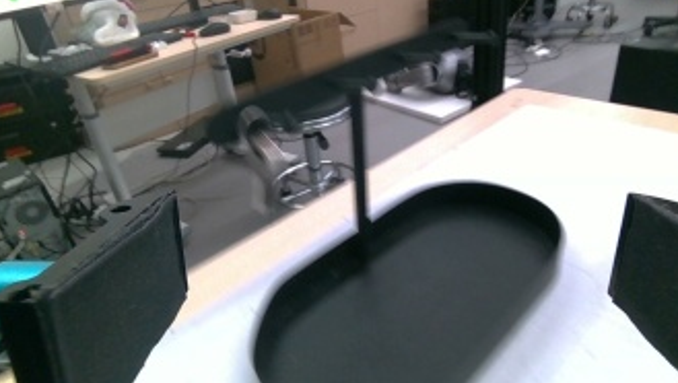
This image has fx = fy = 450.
the tray at pixel (409,303) depth (from camera): 0.36 meters
real distance pixel (611,145) to the tray at pixel (409,303): 0.38 meters
pixel (324,44) depth from viewpoint: 2.26 meters
nearer of pixel (205,46) and pixel (538,19): pixel (205,46)
nearer to lens (pixel (31,23) / pixel (660,73)): pixel (31,23)
